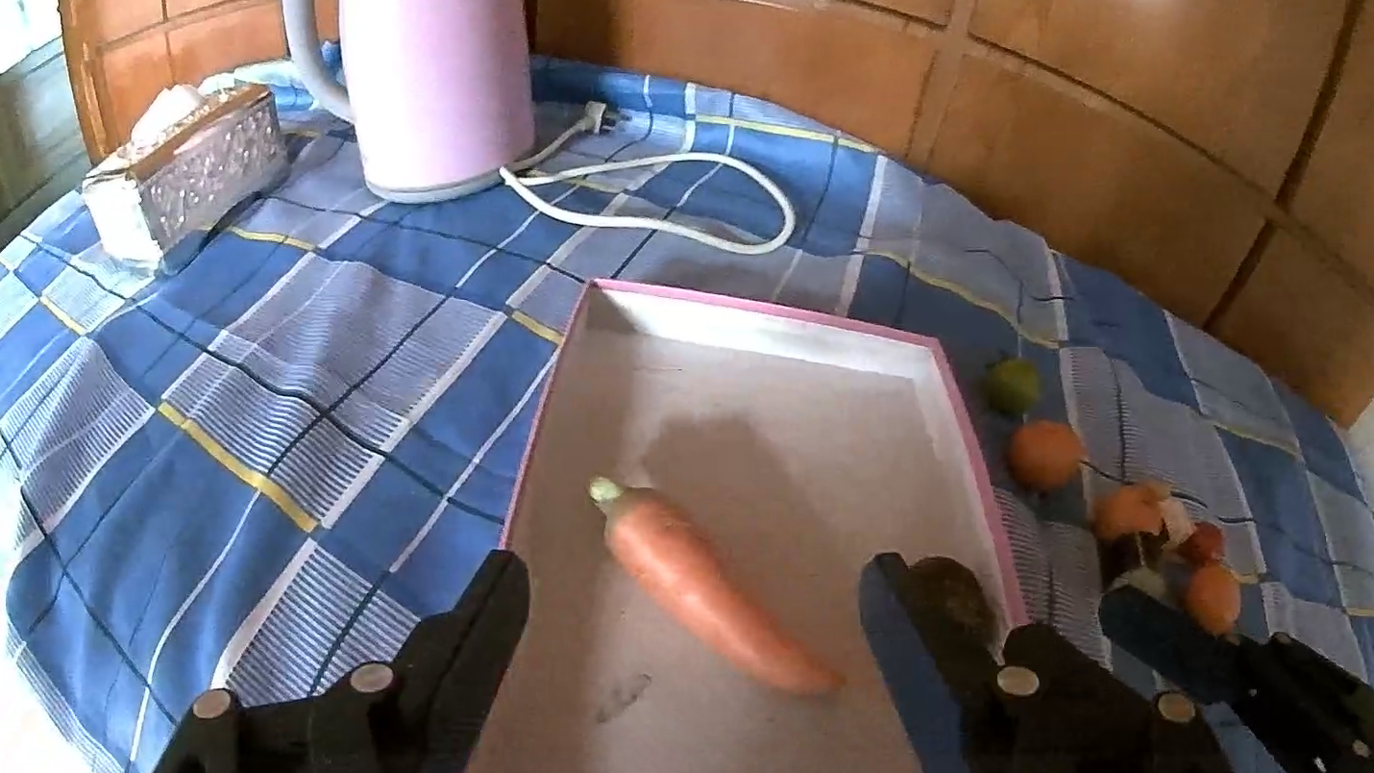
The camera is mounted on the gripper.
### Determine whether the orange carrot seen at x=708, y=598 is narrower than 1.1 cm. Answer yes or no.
no

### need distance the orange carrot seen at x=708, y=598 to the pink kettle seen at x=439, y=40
around 37.2 cm

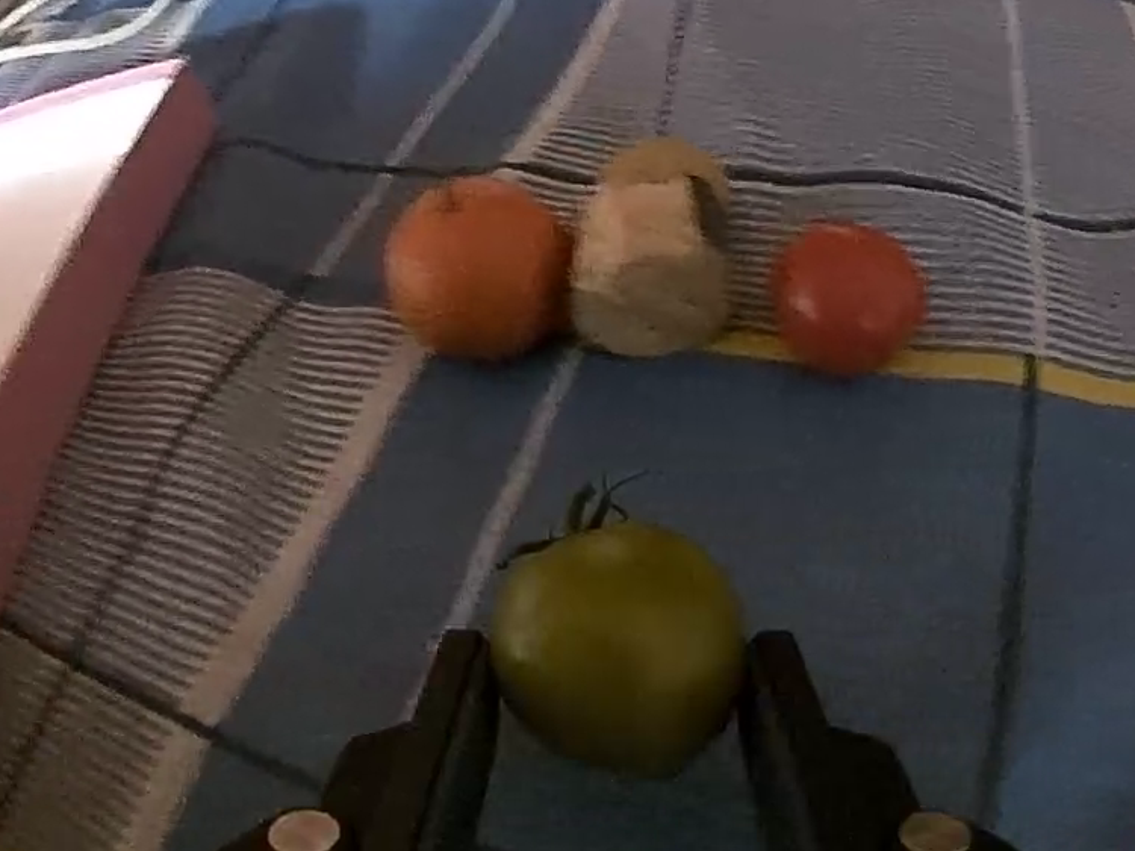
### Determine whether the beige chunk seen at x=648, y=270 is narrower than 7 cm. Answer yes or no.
yes

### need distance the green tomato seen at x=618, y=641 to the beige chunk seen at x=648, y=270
around 8.4 cm

